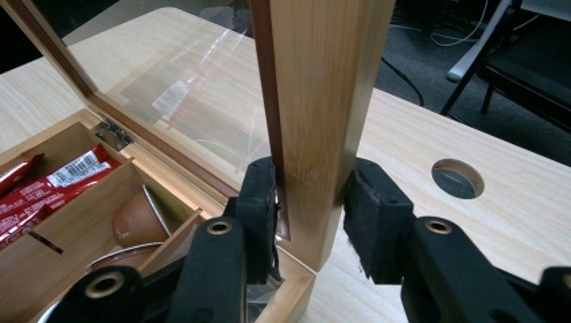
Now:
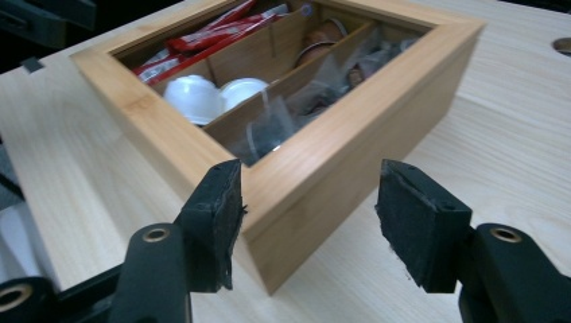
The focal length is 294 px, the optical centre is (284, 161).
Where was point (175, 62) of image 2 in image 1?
out of view
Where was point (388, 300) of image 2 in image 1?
out of view
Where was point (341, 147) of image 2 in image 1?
out of view
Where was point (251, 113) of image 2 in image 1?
out of view
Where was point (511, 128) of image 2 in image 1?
out of view
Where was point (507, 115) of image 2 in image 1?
[376, 308]
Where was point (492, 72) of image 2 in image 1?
hidden
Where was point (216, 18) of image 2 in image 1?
out of view
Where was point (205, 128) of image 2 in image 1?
out of view
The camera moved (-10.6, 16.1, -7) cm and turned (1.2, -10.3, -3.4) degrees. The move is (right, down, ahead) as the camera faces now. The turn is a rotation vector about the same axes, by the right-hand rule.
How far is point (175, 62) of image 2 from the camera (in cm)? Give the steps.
Same point in image 1: out of view, so can't triangulate
Estimated depth: about 24.0 cm
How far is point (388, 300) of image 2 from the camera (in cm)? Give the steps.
Same point in image 1: out of view, so can't triangulate
Estimated depth: about 17.5 cm
